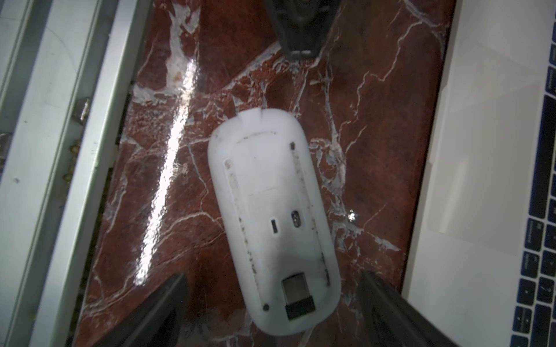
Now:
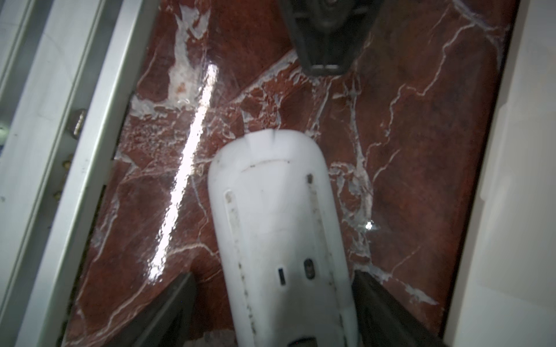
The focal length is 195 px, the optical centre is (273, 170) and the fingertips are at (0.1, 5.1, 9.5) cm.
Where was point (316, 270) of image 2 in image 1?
[302, 219]
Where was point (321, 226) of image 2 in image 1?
[304, 183]
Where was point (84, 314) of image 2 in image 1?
[100, 279]
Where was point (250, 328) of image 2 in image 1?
[251, 269]
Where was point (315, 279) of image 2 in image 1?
[301, 226]
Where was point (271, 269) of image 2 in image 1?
[265, 221]
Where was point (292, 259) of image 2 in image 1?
[282, 211]
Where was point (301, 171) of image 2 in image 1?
[285, 140]
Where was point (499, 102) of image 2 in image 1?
[442, 86]
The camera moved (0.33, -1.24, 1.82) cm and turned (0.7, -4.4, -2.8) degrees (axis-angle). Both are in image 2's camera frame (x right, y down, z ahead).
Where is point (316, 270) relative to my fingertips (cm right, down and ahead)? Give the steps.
Same point in image 1: (302, 219)
Lens distortion: small
With the camera's turn undone = (302, 219) rotated by (-0.7, 4.4, 2.8) degrees = (315, 224)
Parallax in y = 224 − 270 = -46 px
Pixels from centre = 224 − 170 = 54 px
Depth = (focal length × move down − pixels from centre × move ahead) / parallax = (195 × (-1.24) − 54 × 1.82) / (-46) = (-241.8 − 98.28) / (-46) = -340.08 / (-46) = 7.4 cm
Right of the camera ≈ 1.7 cm
Down from the camera ≈ 3.5 cm
Offset = (right, down, depth) − fingertips = (1.7, 3.5, 7.4) − (0.1, 5.1, 9.5) = (1.6, -1.6, -2.1) cm
Would the fingertips close on that exact spot? no
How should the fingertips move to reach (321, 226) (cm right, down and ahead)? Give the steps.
Same point in image 1: (304, 183)
Lens distortion: small
With the camera's turn undone = (304, 183) rotated by (-0.7, 4.4, 2.8) degrees = (319, 188)
Parallax in y = 188 − 226 = -38 px
Pixels from centre = 188 − 170 = 18 px
Depth = (focal length × move down − pixels from centre × move ahead) / parallax = (195 × (-1.24) − 18 × 1.82) / (-38) = (-241.8 − 32.76) / (-38) = -274.56 / (-38) = 7.2 cm
Right of the camera ≈ 1.8 cm
Down from the camera ≈ 1.9 cm
Offset = (right, down, depth) − fingertips = (1.8, 1.9, 7.2) − (0.1, 5.1, 9.5) = (1.7, -3.2, -2.3) cm
Would the fingertips close on that exact spot? no
